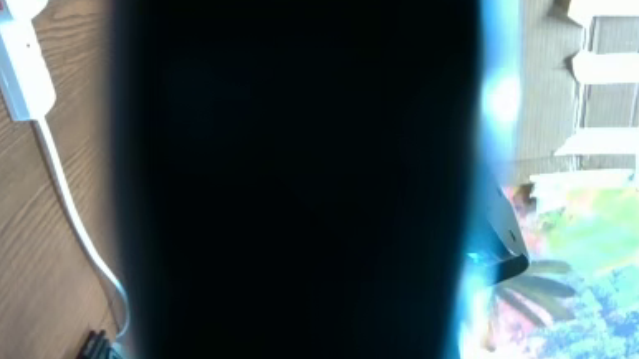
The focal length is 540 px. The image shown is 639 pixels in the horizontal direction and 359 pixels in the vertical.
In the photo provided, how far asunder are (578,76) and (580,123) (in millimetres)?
88

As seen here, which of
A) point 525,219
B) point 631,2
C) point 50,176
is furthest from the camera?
point 525,219

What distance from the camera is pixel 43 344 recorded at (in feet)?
1.816

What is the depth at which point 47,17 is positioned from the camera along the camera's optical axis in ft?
1.975

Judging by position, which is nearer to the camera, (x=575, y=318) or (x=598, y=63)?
(x=598, y=63)

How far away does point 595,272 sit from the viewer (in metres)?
1.135

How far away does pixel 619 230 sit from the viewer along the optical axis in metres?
1.084

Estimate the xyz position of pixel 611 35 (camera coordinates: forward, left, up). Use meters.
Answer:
(0.896, -0.471, 0.234)

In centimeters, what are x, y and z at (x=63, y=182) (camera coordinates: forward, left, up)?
(60.6, 30.0, -0.4)

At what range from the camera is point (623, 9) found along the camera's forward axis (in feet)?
2.872

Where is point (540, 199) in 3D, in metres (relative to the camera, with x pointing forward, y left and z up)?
(1.047, -0.412, -0.036)

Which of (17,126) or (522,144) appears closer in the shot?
(17,126)

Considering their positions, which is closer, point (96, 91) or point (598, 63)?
point (96, 91)

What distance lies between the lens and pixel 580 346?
48.63 inches

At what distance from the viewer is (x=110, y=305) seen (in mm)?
715

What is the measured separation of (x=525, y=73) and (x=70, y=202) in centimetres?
74.0

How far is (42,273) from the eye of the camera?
1.831 ft

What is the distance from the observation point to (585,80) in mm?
932

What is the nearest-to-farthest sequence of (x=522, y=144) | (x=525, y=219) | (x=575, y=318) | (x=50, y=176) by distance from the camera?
(x=50, y=176)
(x=522, y=144)
(x=525, y=219)
(x=575, y=318)

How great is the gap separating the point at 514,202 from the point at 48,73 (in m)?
0.833

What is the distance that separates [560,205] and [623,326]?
35.9cm

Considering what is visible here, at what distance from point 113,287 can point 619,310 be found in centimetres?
102.4

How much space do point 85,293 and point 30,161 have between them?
0.623 feet
